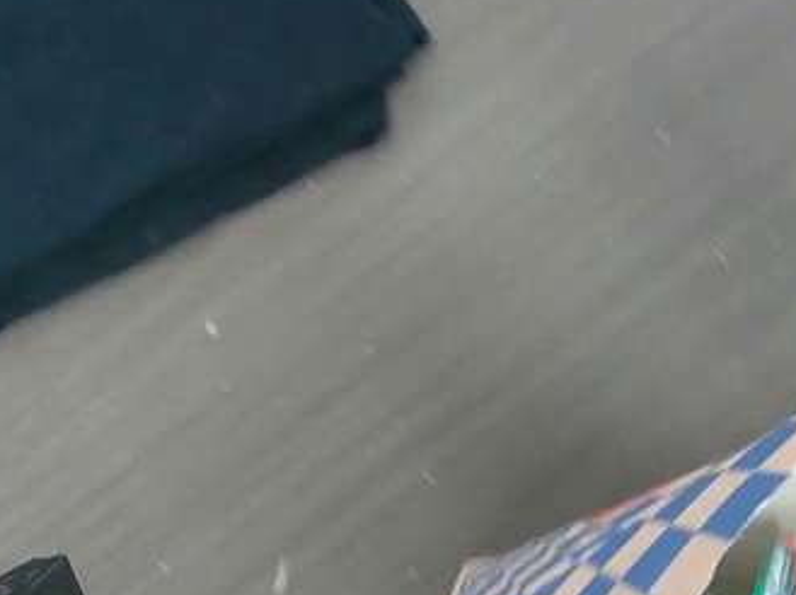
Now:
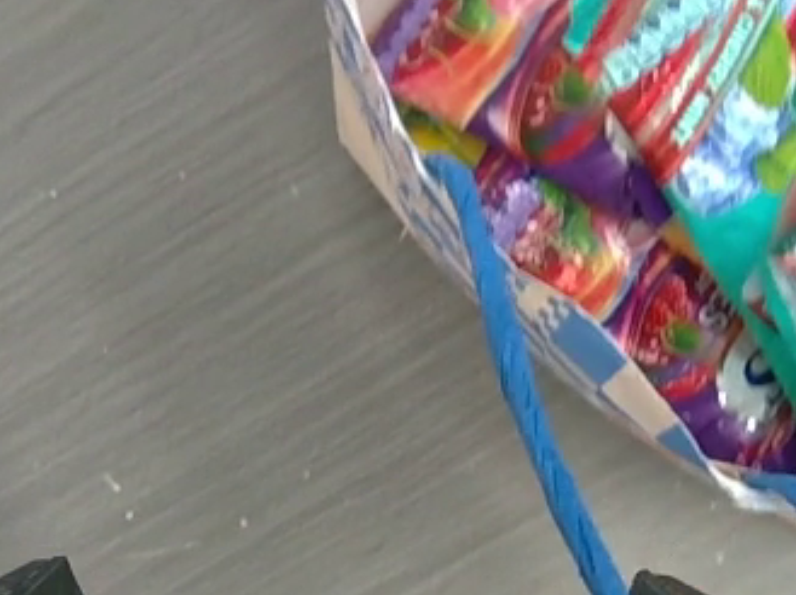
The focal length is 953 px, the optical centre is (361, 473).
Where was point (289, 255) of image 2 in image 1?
out of view
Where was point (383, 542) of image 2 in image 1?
out of view
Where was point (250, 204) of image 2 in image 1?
[122, 584]
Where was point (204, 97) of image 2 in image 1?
[69, 478]
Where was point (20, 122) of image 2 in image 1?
out of view
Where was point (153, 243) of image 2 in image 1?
out of view
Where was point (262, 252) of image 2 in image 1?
out of view
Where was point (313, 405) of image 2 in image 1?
out of view
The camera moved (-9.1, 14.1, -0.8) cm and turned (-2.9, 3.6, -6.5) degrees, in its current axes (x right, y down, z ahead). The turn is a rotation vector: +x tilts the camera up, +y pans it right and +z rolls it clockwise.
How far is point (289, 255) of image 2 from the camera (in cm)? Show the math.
Match in image 1: out of view, so can't triangulate
Depth ≈ 43.9 cm
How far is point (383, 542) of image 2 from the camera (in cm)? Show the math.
Match in image 1: out of view, so can't triangulate
Depth ≈ 42.7 cm
